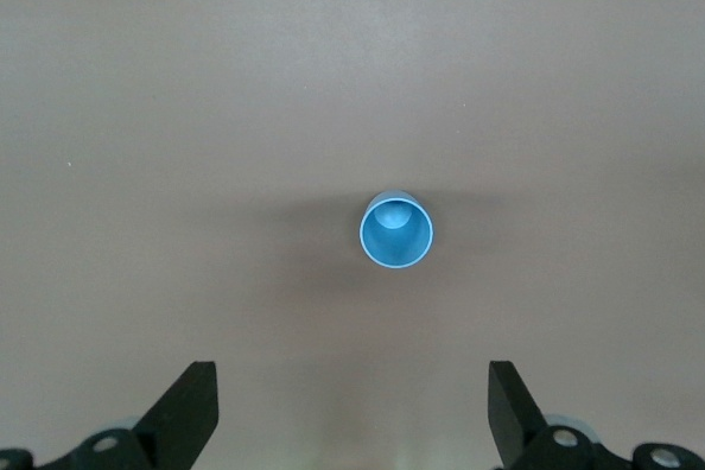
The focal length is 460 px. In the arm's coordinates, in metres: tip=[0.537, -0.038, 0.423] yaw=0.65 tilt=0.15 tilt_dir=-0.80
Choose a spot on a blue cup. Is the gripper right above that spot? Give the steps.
Blue cup: pixel (397, 227)
Going straight down, the gripper lands at: (368, 166)
Gap right in the image ≈ 0.034 m
Gap up in the image ≈ -0.077 m
Image right, in the arm's axes = (cos(yaw), sin(yaw)) = (cos(0.65), sin(0.65)) = (0.796, 0.605)
Image up, in the arm's axes = (-sin(yaw), cos(yaw)) = (-0.605, 0.796)
Move = gap right × image right + gap up × image up = 0.034 × (0.796, 0.605) + (-0.077) × (-0.605, 0.796) = (0.074, -0.041) m
Target = tip + move = (0.537, -0.038) + (0.074, -0.041) = (0.611, -0.079) m
Length of the move = √(0.074² + (-0.041)²) = 0.085 m
Lined up (within 0.02 m)? 0.085 ≥ 0.02, so no
